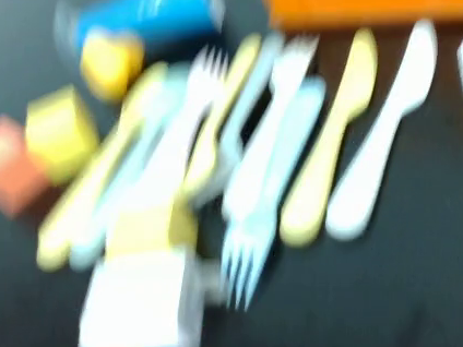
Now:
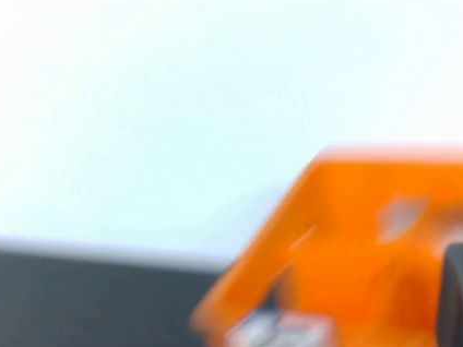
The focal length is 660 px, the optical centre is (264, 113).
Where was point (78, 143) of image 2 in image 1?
out of view
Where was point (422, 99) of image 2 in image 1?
out of view
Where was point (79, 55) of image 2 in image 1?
out of view
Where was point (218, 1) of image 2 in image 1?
out of view
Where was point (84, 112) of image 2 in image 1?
out of view
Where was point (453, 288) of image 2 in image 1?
on the gripper
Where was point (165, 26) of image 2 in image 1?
out of view
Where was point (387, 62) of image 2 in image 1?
out of view
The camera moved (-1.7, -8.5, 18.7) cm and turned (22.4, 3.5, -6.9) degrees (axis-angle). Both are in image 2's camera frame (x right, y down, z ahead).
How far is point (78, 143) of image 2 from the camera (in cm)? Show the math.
Match in image 1: out of view, so can't triangulate
Depth by eye ≈ 54.5 cm
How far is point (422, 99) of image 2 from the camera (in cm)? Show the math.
Match in image 1: out of view, so can't triangulate
Depth by eye ≈ 42.3 cm
